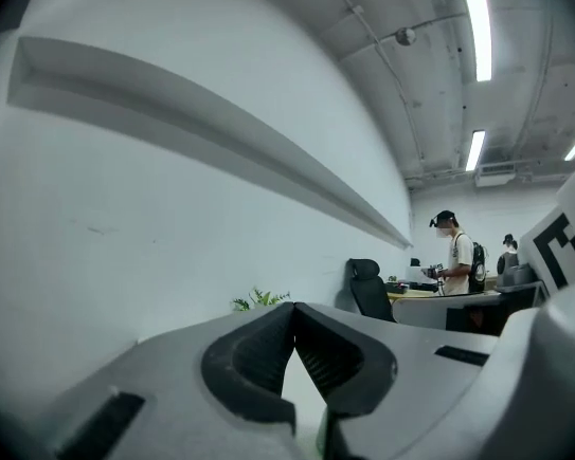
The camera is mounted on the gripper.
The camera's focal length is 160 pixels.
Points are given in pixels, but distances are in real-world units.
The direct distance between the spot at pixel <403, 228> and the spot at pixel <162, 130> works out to 318 centimeters.
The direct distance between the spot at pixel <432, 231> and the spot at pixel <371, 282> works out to 387 centimeters.
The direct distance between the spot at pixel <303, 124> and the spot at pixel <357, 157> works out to 62 centimeters.
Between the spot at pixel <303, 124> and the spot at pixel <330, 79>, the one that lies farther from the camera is the spot at pixel <330, 79>.
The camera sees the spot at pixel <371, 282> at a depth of 110 centimeters.
